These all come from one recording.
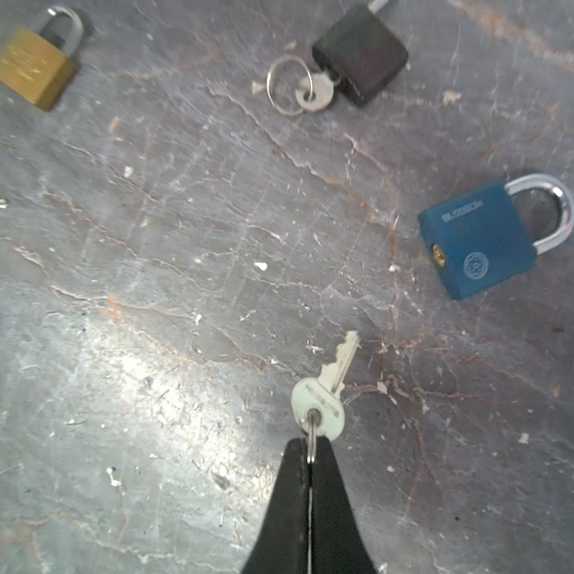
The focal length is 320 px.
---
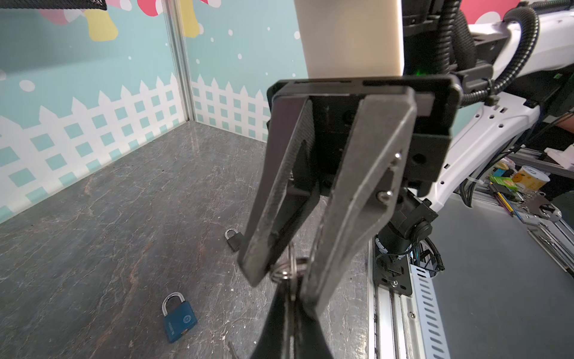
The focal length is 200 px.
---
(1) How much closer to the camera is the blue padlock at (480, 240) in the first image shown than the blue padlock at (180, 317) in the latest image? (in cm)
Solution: 17.0
